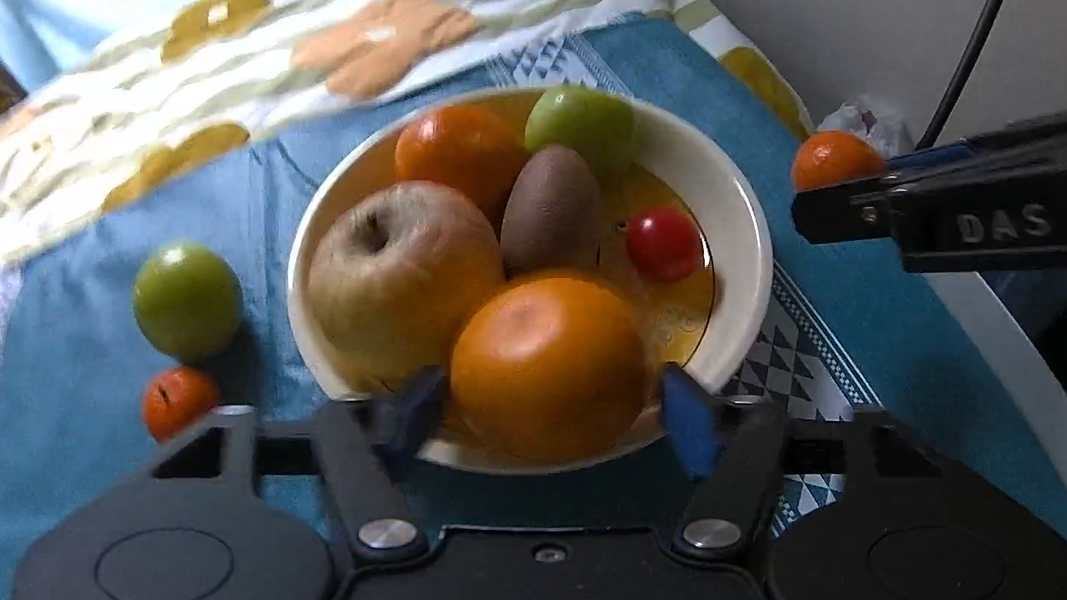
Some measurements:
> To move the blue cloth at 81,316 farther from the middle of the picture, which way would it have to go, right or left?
left
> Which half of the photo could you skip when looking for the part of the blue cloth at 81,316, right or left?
right
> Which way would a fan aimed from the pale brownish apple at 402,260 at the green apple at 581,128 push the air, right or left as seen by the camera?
right
